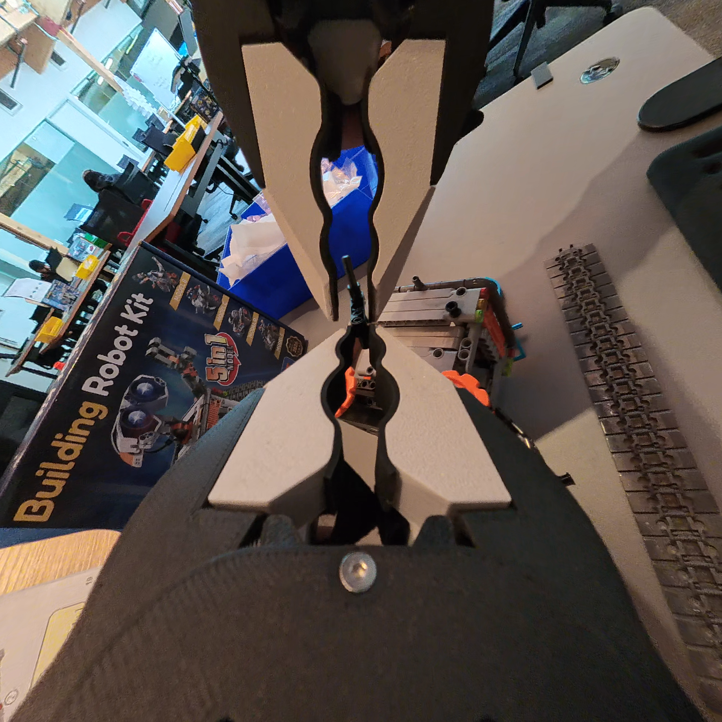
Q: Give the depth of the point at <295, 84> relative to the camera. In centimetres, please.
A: Approx. 10.3 cm
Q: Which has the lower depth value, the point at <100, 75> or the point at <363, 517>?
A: The point at <363, 517>
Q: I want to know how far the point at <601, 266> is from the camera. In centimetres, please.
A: Approx. 25.9 cm
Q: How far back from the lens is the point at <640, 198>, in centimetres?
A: Approx. 26.5 cm
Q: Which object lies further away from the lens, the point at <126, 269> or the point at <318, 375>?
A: The point at <126, 269>
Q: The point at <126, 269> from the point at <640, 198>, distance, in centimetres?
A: Approx. 47.4 cm
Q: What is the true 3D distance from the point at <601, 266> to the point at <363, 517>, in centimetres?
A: Approx. 30.5 cm
